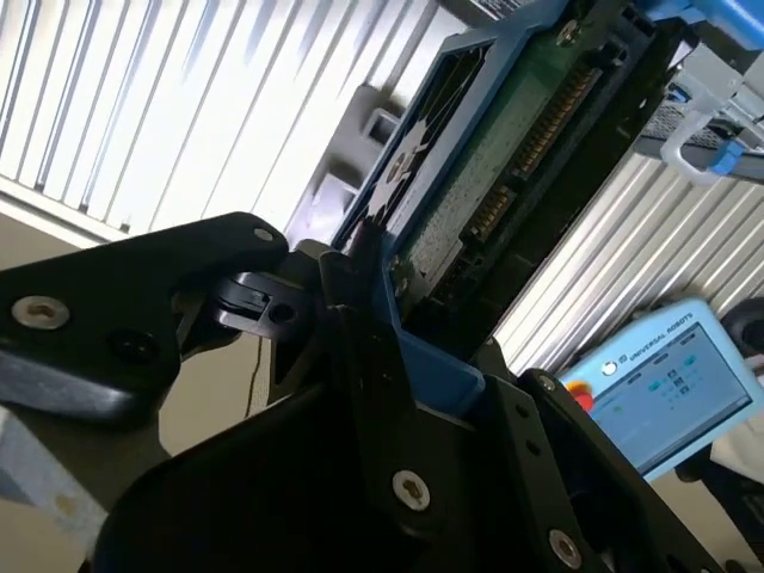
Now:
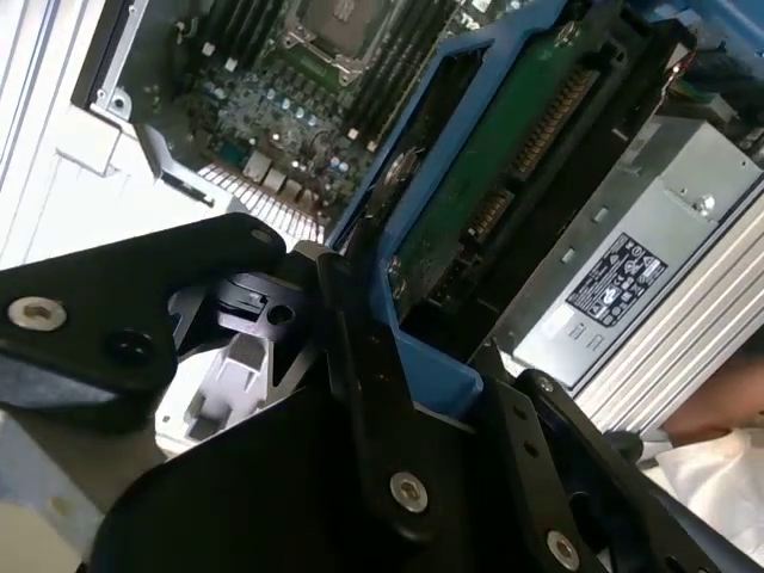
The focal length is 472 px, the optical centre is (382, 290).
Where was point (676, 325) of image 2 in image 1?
out of view
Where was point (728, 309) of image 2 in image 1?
out of view
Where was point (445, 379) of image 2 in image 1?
moved
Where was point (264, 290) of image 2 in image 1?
moved
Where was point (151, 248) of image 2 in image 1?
on the gripper
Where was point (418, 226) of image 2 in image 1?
moved
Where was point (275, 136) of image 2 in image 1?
out of view
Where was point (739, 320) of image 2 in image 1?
out of view
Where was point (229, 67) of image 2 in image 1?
out of view
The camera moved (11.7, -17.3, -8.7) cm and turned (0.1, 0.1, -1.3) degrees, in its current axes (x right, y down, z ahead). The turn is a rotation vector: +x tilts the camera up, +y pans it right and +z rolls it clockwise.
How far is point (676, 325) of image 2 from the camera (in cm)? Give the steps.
In image 1: out of view, so can't triangulate
Depth by eye ≈ 57.2 cm
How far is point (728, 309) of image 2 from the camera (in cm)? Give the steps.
In image 1: out of view, so can't triangulate
Depth by eye ≈ 57.4 cm
